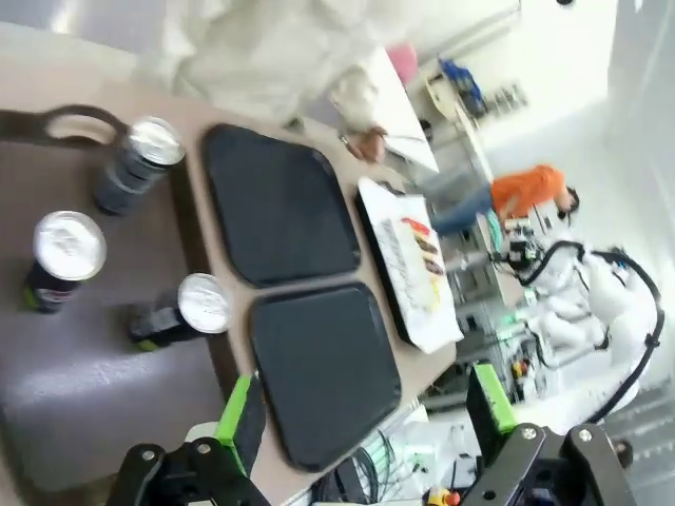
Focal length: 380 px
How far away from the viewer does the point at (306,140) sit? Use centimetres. 76.1 centimetres.
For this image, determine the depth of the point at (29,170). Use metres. 0.296 metres.
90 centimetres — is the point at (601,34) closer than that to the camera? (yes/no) No.
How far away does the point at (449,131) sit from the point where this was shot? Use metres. 3.263 metres.
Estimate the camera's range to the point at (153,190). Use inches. 16.8 inches.
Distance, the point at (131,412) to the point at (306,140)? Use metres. 0.609 metres.
